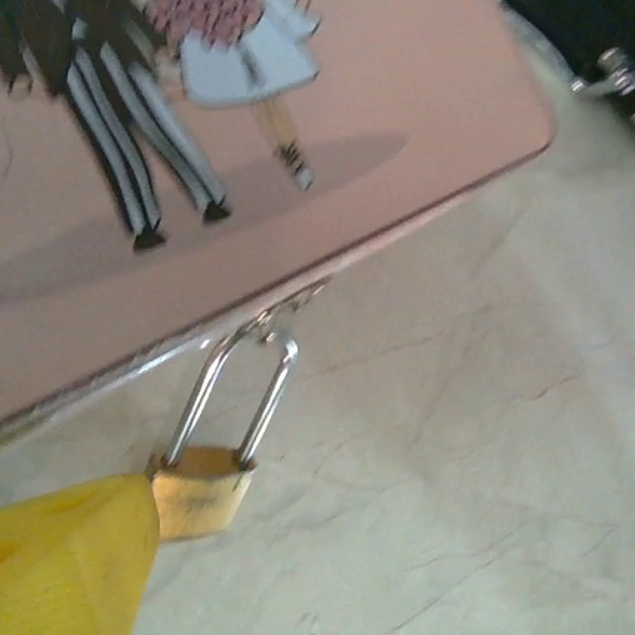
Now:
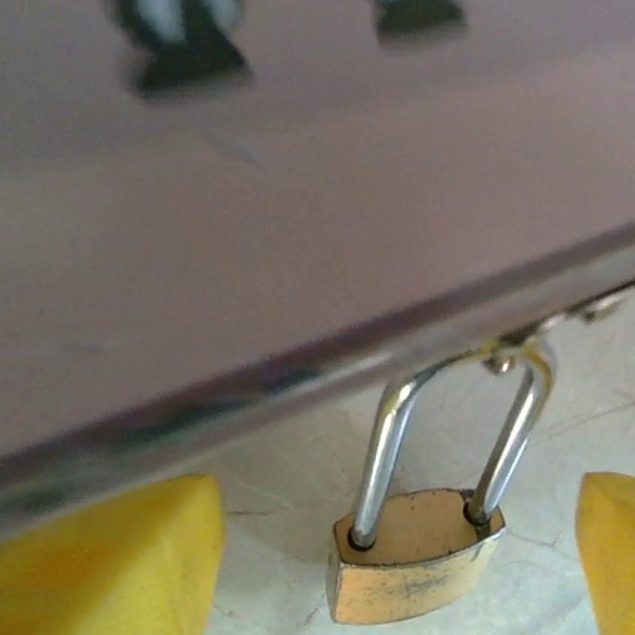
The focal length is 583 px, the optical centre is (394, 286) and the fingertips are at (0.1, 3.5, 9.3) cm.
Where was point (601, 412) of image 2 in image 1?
[310, 374]
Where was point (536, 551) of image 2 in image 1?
[270, 462]
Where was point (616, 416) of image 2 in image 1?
[320, 378]
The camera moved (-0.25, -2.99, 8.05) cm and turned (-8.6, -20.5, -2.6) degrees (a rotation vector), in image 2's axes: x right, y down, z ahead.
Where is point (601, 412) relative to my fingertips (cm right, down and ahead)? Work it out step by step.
In image 1: (310, 374)
Lens distortion: small
Without the rotation = (310, 374) rotated by (8.6, 20.5, 2.6) degrees = (519, 286)
Disparity in y = 286 - 412 = -126 px
Pixels from centre = 286 - 286 = 0 px
Depth = (focal length * move down - pixels from centre * move ahead) / disparity = (583 * (-2.99) - 0 * 8.05) / (-126) = (-1743.17 - 0) / (-126) = -1743.17 / (-126) = 13.8 cm
Right of the camera = (x - centre x) * depth / focal length = (601 - 394) * 13.8 / 583 = 4.9 cm
Down from the camera = (y - centre y) * depth / focal length = (412 - 286) * 13.8 / 583 = 3.0 cm
Offset = (right, down, depth) - fingertips = (4.9, 3.0, 13.8) - (0.1, 3.5, 9.3) = (4.8, -0.5, 4.5) cm
Between the fingers? no
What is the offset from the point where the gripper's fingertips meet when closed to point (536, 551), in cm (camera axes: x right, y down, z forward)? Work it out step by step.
In image 1: (270, 462)
Lens distortion: small
Without the rotation = (270, 462) rotated by (8.6, 20.5, 2.6) degrees = (476, 367)
Disparity in y = 367 - 551 = -184 px
Pixels from centre = 367 - 286 = 81 px
Depth = (focal length * move down - pixels from centre * move ahead) / disparity = (583 * (-2.99) - 81 * 8.05) / (-184) = (-1743.17 - 652.05) / (-184) = -2395.22 / (-184) = 13.0 cm
Right of the camera = (x - centre x) * depth / focal length = (536 - 394) * 13.0 / 583 = 3.2 cm
Down from the camera = (y - centre y) * depth / focal length = (551 - 286) * 13.0 / 583 = 5.9 cm
Offset = (right, down, depth) - fingertips = (3.2, 5.9, 13.0) - (0.1, 3.5, 9.3) = (3.1, 2.4, 3.7) cm
Between the fingers? no
